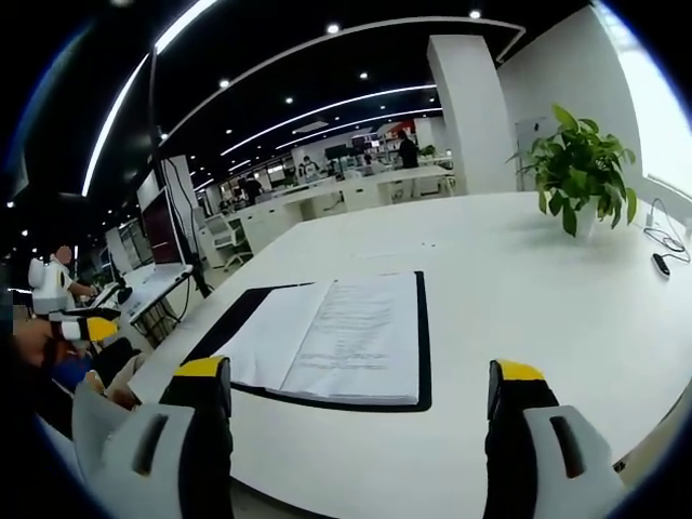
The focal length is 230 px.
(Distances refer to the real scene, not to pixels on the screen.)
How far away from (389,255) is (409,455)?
1.597 feet

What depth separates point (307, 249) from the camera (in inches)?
32.25

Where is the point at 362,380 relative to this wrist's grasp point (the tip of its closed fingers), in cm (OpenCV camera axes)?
(0.6, 8.1, 13.4)

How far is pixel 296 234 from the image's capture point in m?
1.07

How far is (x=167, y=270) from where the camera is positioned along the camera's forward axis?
0.55 metres

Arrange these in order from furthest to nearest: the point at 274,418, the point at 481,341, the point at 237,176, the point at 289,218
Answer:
the point at 237,176 → the point at 289,218 → the point at 481,341 → the point at 274,418

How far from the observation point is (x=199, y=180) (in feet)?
15.68

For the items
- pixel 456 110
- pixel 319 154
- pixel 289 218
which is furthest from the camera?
pixel 319 154

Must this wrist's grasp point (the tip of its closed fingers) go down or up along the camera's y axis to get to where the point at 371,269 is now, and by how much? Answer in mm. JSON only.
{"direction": "up", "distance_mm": 52}

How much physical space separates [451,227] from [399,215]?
28.4cm

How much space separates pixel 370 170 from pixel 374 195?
155.7 centimetres

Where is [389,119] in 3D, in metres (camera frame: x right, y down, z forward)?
(0.983, -4.131, 5.463)

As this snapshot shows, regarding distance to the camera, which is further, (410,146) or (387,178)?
(410,146)

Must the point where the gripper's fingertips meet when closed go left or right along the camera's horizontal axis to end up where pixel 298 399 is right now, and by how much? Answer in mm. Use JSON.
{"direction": "left", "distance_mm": 79}

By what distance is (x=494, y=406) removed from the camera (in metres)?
0.07

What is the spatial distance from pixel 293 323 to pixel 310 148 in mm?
6477

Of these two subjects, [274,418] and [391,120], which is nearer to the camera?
[274,418]

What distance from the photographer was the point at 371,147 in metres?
4.74

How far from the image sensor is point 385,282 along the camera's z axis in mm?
467

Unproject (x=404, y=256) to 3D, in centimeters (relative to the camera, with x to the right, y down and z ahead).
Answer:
(12.7, -2.2, 57.3)

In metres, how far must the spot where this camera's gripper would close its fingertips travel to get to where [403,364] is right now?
0.17

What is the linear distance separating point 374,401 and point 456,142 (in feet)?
9.53

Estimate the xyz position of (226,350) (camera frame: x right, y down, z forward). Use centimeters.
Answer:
(-25.4, 16.9, 37.9)

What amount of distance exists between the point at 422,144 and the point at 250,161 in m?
4.79

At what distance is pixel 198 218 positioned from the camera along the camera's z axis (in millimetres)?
3146

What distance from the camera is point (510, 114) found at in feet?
7.87

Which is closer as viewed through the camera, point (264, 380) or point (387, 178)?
point (264, 380)
